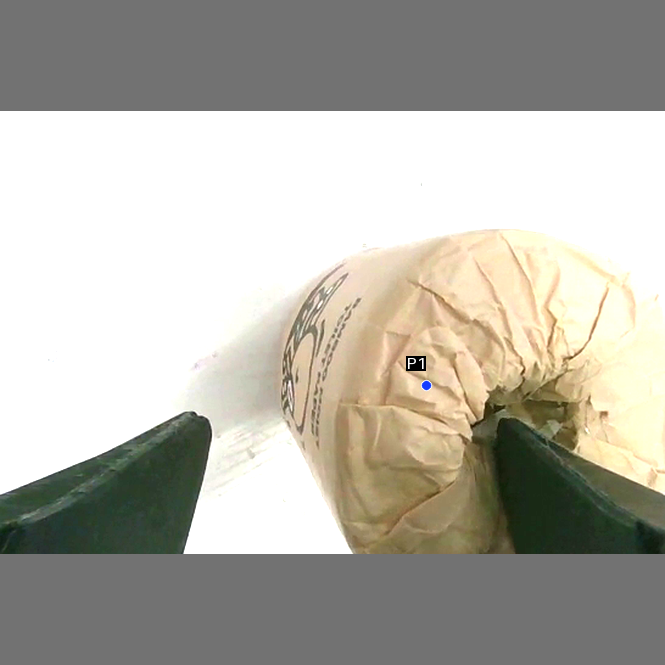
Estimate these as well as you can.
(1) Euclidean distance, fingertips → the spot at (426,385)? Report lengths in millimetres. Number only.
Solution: 41
